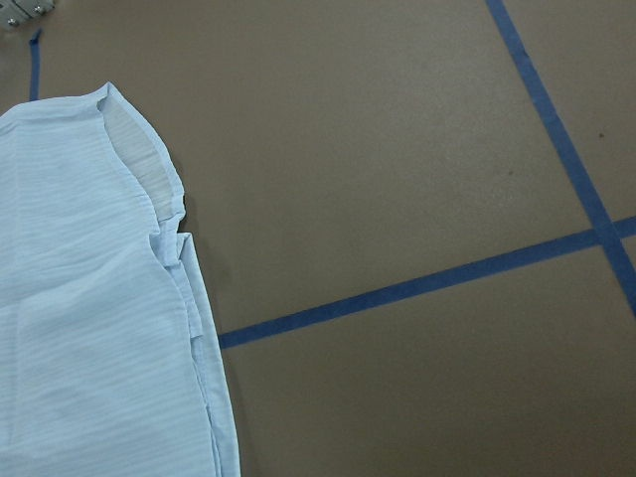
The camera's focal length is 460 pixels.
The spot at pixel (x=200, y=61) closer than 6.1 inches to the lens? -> no
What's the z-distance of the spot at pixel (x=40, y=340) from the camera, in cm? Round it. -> 34 centimetres
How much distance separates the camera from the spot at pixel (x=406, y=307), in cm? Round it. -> 27 centimetres
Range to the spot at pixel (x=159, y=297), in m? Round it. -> 0.32 metres
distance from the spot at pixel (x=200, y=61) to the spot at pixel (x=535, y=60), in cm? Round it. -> 26 centimetres
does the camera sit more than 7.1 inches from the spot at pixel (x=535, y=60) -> yes
